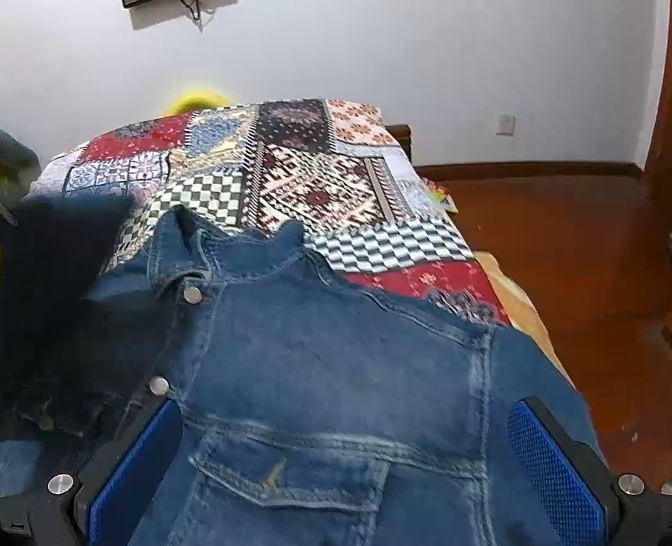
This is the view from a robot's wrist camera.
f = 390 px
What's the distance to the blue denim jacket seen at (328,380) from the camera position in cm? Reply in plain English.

In this image, the depth of the blue denim jacket seen at (328,380) is roughly 29 cm.

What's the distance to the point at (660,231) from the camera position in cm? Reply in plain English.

In this image, the depth of the point at (660,231) is roughly 132 cm.

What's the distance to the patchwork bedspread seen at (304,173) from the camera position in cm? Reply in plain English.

In this image, the depth of the patchwork bedspread seen at (304,173) is roughly 61 cm.

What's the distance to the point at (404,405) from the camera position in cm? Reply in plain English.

In this image, the depth of the point at (404,405) is roughly 26 cm.

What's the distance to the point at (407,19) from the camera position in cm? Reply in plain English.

In this image, the depth of the point at (407,19) is roughly 125 cm.

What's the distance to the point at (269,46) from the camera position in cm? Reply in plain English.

In this image, the depth of the point at (269,46) is roughly 130 cm.

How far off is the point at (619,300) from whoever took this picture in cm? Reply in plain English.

The point at (619,300) sits 104 cm from the camera.

